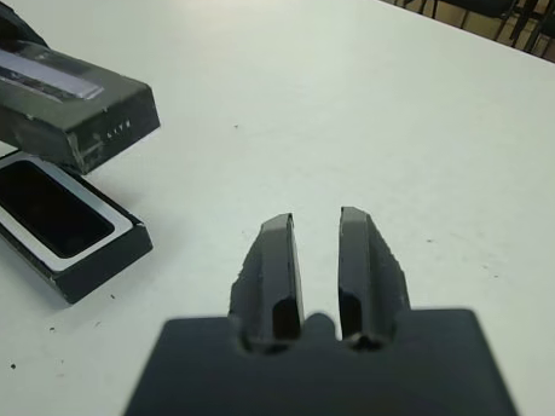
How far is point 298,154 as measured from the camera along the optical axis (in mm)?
296

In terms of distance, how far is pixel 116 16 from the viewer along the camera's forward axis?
0.48 m

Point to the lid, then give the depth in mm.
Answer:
(62, 105), 185 mm

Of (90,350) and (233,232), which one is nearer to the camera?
(90,350)

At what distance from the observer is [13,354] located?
0.18m

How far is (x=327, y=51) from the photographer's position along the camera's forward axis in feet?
1.47

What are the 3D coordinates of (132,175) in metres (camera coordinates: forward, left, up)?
(0.271, 0.101, 0.022)

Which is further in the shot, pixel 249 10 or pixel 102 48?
pixel 249 10

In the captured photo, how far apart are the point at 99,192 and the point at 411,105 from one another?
29.4 cm

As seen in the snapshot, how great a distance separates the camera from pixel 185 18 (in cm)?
48.7

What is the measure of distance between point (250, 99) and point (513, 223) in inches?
9.94

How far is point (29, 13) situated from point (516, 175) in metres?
0.56

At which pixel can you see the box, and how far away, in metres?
(97, 255), 0.192 metres

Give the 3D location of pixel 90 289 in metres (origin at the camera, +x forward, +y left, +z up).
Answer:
(0.198, 0.096, -0.043)

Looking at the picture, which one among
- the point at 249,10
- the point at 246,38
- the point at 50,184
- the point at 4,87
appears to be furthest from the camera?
the point at 249,10

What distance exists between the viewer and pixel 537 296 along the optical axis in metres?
0.20

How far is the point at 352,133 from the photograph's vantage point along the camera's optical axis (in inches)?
12.65

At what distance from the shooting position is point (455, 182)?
0.28 m

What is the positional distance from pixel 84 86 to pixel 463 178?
265 millimetres
